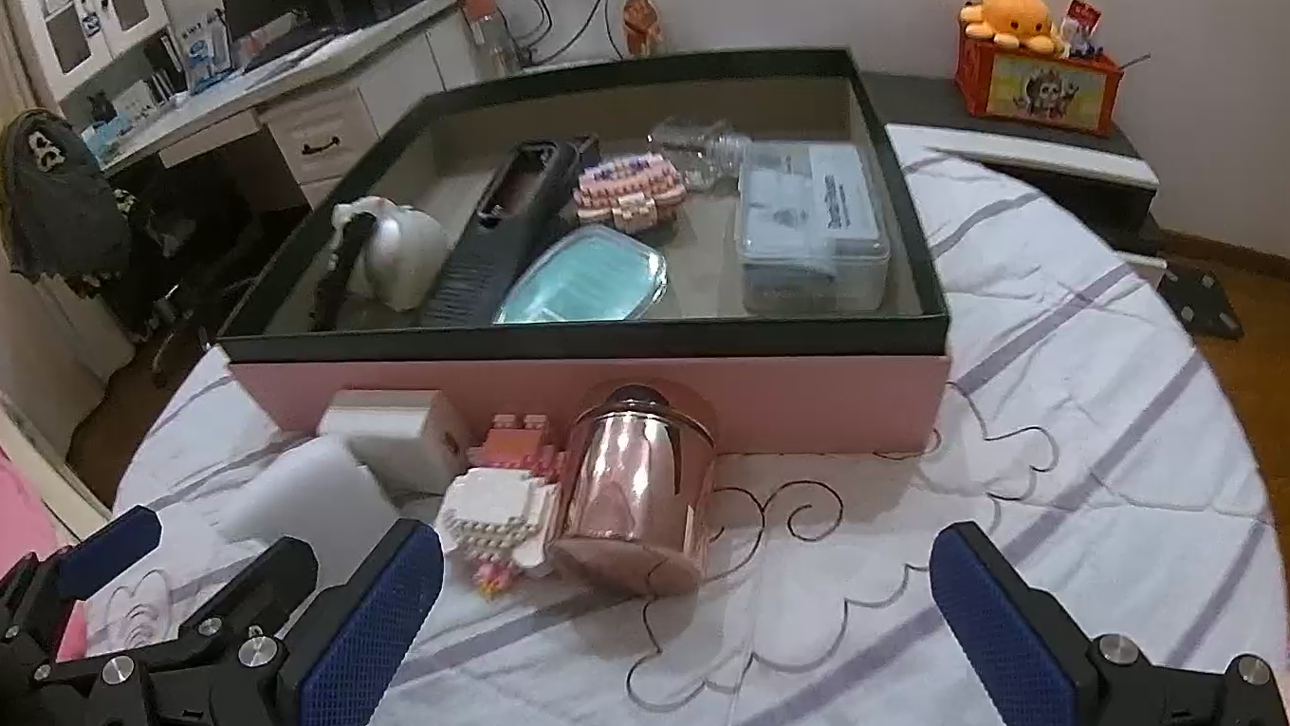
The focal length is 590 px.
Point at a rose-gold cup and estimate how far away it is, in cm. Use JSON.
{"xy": [637, 472], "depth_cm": 15.3}
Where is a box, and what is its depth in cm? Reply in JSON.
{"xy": [1022, 85], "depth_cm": 90.1}
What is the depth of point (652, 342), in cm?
16.2
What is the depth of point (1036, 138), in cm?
91.6
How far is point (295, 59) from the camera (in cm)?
95.2
